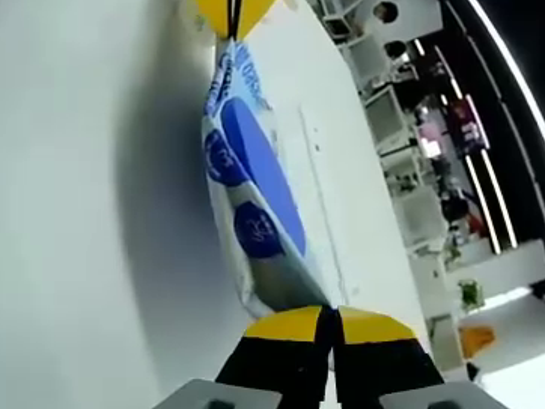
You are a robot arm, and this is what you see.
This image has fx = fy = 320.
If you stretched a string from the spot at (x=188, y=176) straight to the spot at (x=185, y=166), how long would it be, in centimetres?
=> About 0.7 centimetres, straight-line.
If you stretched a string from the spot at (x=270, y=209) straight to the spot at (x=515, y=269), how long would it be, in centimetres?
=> About 586.3 centimetres, straight-line.
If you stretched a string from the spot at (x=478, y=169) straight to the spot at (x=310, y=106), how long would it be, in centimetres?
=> About 501.1 centimetres, straight-line.
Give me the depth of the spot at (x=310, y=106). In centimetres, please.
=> It's about 46.7 centimetres away.
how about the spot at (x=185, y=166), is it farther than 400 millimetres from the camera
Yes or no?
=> no
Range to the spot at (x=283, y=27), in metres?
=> 0.471 metres, roughly.
